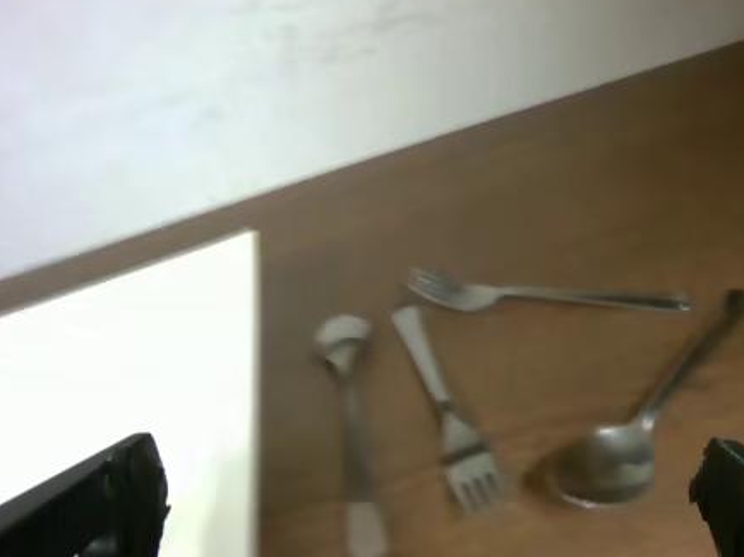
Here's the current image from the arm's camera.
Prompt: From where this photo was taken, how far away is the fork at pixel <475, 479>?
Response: approximately 28.8cm

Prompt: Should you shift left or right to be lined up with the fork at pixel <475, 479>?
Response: right

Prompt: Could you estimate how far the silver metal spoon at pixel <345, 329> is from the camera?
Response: approximately 40.3cm

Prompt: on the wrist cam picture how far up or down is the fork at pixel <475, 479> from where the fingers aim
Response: down by 15.2cm

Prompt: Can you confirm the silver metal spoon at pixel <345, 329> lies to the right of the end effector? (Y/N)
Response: N

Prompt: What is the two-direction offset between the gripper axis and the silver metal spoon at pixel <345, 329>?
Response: left by 6.3cm; down by 14.2cm

